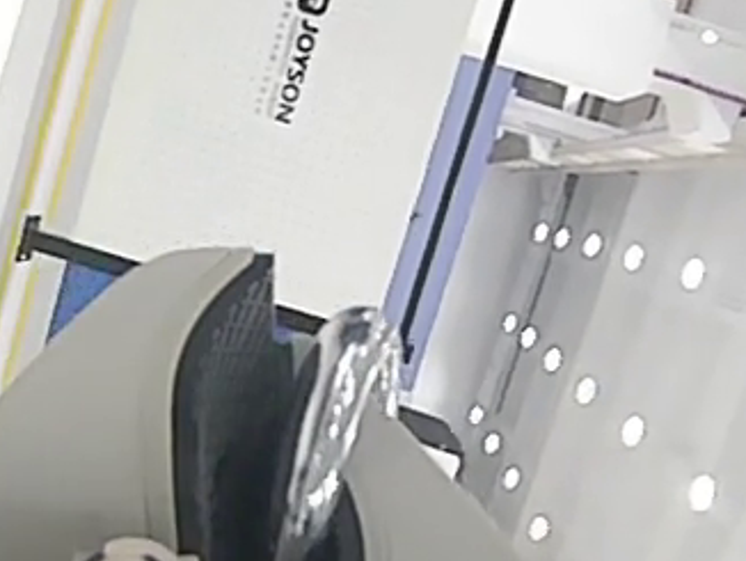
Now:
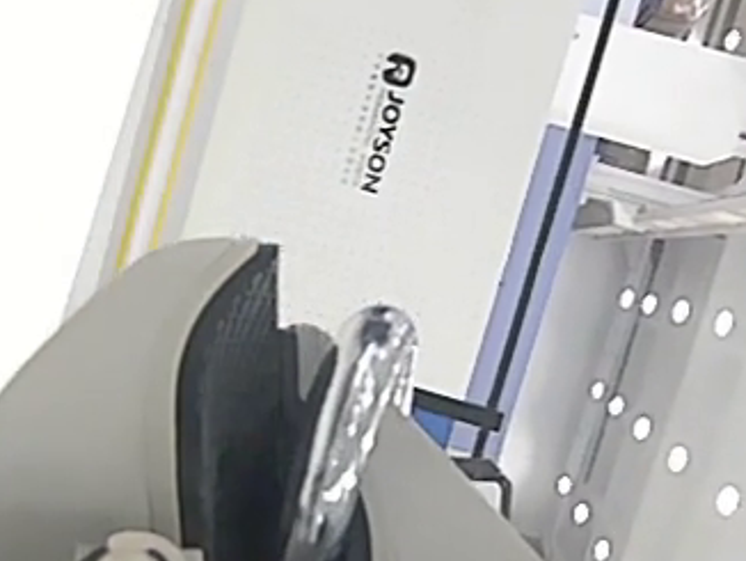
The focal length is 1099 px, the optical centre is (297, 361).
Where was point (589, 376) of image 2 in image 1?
[502, 308]
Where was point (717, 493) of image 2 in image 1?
[622, 423]
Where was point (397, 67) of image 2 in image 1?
out of view
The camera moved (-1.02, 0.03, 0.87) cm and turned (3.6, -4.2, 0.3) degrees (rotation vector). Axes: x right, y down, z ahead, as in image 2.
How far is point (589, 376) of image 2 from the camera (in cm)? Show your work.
Same point in image 1: (502, 308)
Lens distortion: small
With the camera's turn undone = (502, 308) rotated by (-3.6, 4.2, -0.3) degrees = (586, 376)
Shift in x = 586 − 589 = -3 px, too small to triangulate
Depth ≈ 692.2 cm
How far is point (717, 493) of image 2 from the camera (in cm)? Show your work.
Same point in image 1: (622, 423)
Lens distortion: small
With the camera's turn undone = (622, 423) rotated by (-3.6, 4.2, -0.3) degrees = (714, 493)
Shift in x = 714 − 717 = -3 px, too small to triangulate
Depth ≈ 641.9 cm
